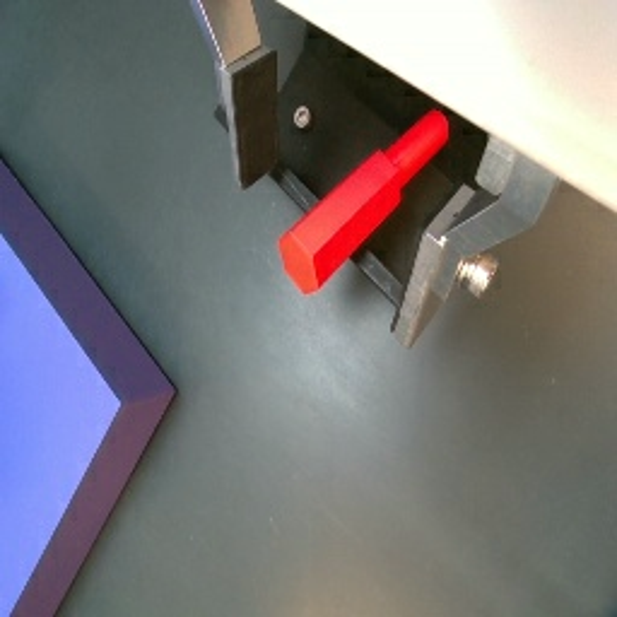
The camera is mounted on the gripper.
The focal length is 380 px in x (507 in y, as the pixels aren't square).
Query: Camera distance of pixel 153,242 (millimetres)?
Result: 258 millimetres
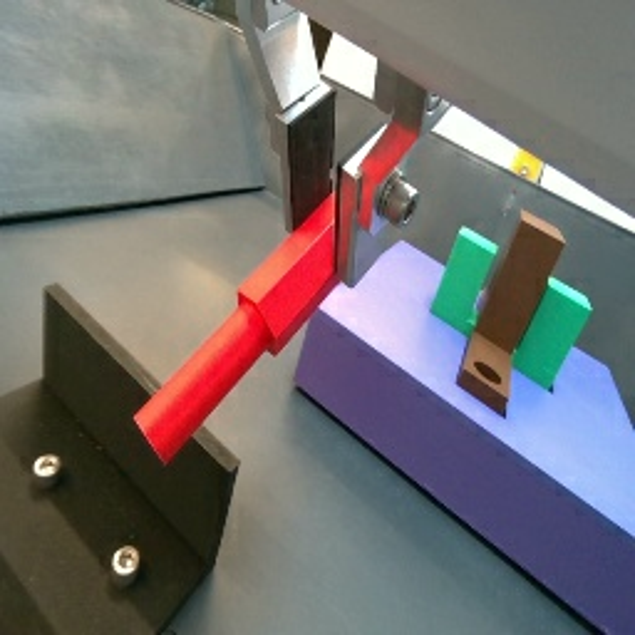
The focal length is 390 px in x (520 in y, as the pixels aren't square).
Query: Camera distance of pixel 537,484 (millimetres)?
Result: 217 millimetres
